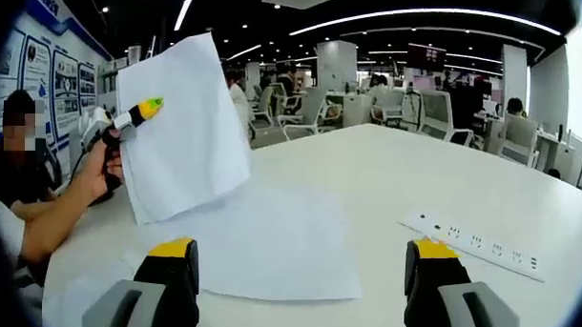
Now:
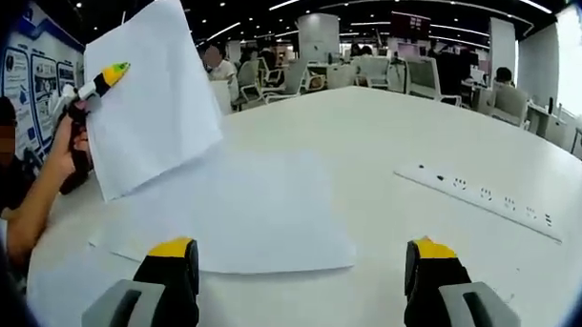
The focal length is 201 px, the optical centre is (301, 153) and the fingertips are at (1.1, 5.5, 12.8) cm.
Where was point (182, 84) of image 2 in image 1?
[215, 124]
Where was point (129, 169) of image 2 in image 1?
[162, 198]
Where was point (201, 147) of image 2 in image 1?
[231, 185]
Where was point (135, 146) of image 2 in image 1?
[169, 179]
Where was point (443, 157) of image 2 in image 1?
[446, 204]
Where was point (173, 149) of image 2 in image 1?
[204, 184]
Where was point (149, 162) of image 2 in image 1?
[181, 194]
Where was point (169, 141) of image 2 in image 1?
[200, 177]
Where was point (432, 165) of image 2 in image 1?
[433, 214]
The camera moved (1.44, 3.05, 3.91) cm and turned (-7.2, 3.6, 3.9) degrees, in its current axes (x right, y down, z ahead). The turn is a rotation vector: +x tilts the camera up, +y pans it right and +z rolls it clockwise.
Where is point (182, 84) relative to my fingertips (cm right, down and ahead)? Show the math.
Same point in image 1: (215, 124)
Lens distortion: too large to triangulate
Estimated depth ~ 23.2 cm
Right of the camera ~ -16.5 cm
Down from the camera ~ -9.6 cm
Offset = (right, down, depth) - fingertips = (-16.5, -9.6, 23.2) - (1.1, 5.5, 12.8) = (-17.6, -15.1, 10.4) cm
Between the fingers? no
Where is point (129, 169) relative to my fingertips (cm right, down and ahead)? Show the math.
Same point in image 1: (162, 198)
Lens distortion: too large to triangulate
Estimated depth ~ 19.1 cm
Right of the camera ~ -22.7 cm
Down from the camera ~ 2.1 cm
Offset = (right, down, depth) - fingertips = (-22.7, 2.1, 19.1) - (1.1, 5.5, 12.8) = (-23.8, -3.4, 6.3) cm
Between the fingers? no
